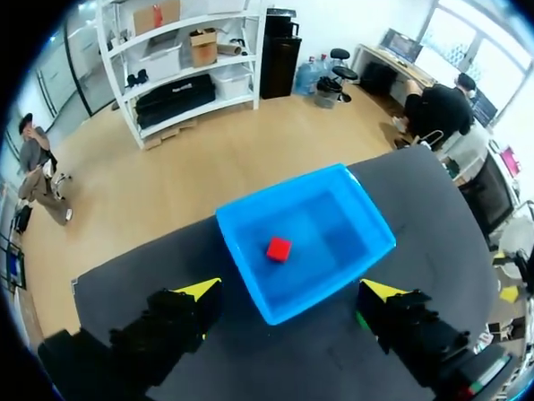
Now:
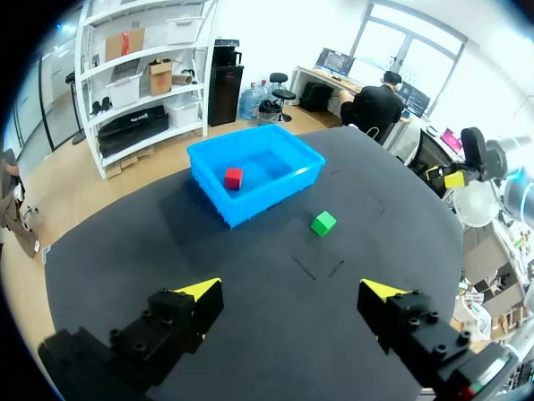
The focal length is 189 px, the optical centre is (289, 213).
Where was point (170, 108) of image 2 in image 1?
[217, 80]
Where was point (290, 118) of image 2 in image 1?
[350, 99]
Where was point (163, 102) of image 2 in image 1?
[209, 72]
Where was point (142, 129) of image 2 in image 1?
[184, 101]
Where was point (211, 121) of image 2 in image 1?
[264, 94]
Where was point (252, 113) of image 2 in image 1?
[309, 89]
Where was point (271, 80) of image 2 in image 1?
[332, 55]
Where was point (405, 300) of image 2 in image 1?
on the gripper
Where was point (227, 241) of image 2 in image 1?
[263, 329]
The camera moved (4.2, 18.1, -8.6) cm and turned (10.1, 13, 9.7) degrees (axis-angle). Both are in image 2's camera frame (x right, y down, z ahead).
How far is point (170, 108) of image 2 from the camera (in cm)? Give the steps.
Match in image 1: (217, 80)
Lens distortion: too large to triangulate
Estimated depth ≈ 123.6 cm
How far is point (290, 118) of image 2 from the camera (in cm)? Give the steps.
Match in image 1: (350, 99)
Lens distortion: too large to triangulate
Estimated depth ≈ 225.6 cm
